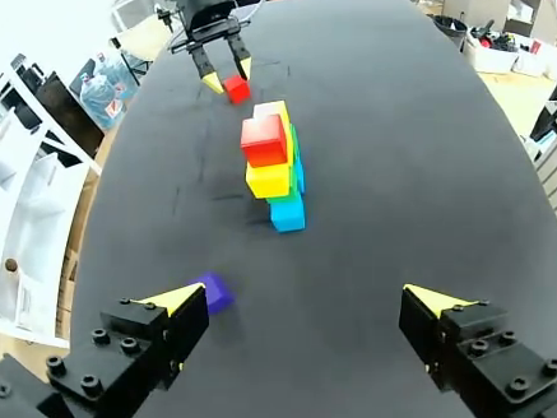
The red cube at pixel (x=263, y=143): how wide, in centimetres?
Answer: 3.4
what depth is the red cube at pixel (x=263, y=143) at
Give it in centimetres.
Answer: 19.8
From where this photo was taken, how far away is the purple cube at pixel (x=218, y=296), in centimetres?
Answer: 22.9
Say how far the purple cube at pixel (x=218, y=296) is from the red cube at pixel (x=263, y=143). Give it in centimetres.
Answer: 14.7
